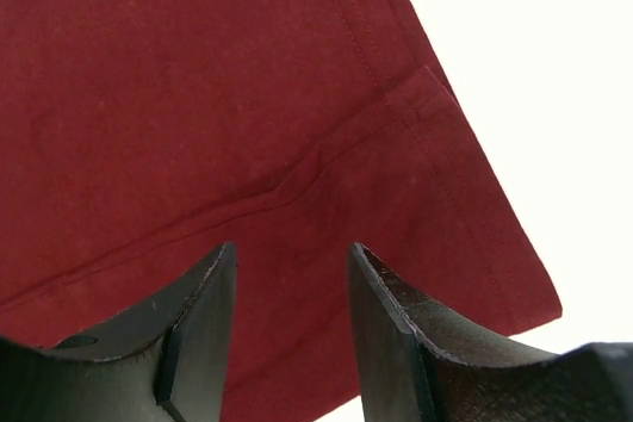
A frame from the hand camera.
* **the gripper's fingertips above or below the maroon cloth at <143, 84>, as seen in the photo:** below
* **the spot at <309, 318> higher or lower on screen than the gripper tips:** lower
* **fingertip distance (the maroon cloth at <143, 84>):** 111mm
